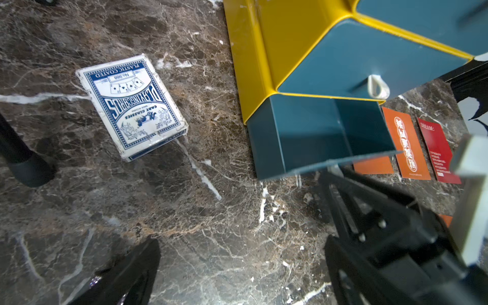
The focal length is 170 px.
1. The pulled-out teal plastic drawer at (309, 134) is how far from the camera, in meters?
0.254 meters.
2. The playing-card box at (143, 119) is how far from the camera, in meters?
0.168 meters.
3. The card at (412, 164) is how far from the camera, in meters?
0.345 meters.
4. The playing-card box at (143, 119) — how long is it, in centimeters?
9.3 centimeters.
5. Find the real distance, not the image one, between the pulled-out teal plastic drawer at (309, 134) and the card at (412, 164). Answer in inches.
10.5 inches.
